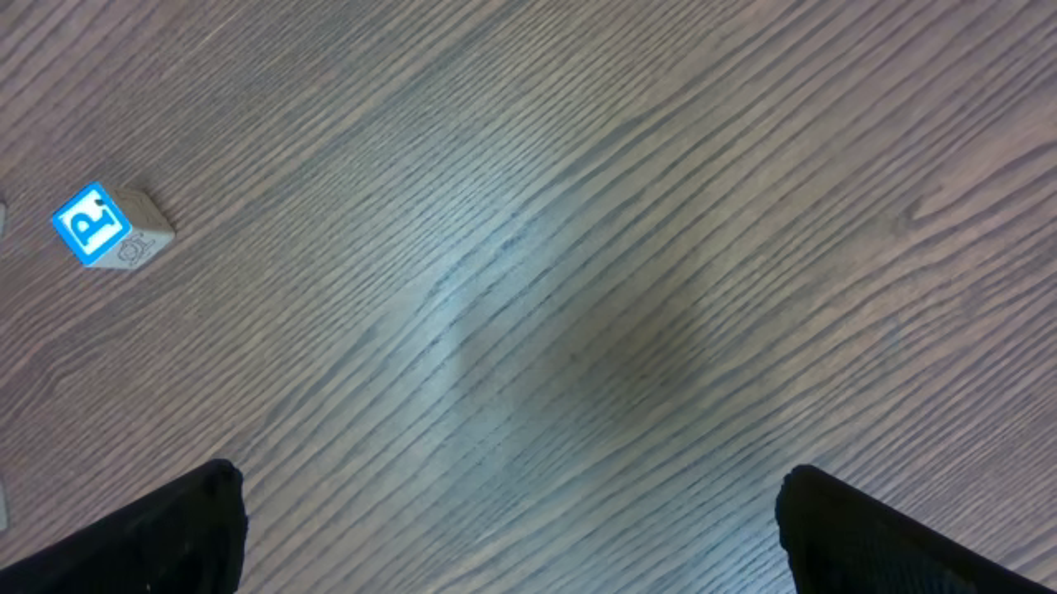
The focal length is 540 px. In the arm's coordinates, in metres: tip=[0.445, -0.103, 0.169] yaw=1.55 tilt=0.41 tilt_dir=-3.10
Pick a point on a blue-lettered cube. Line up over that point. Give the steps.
Blue-lettered cube: at (111, 225)
Where the gripper would land: (534, 358)
Error right in the picture ≈ -0.199 m
Error up in the picture ≈ 0.063 m
Picture right, in the arm's axes = (cos(yaw), sin(yaw)) = (cos(1.55), sin(1.55)) = (0.021, 1.000)
Picture up, in the arm's axes = (-sin(yaw), cos(yaw)) = (-1.000, 0.021)
Move = error right × picture right + error up × picture up = -0.199 × (0.021, 1.000) + 0.063 × (-1.000, 0.021) = (-0.067, -0.198) m
New position = tip + move = (0.445, -0.103) + (-0.067, -0.198) = (0.378, -0.301) m
Length of the move = √((-0.067)² + (-0.198)²) = 0.209 m
Lined up before the move (within 0.02 m)? 0.209 ≥ 0.02, so no
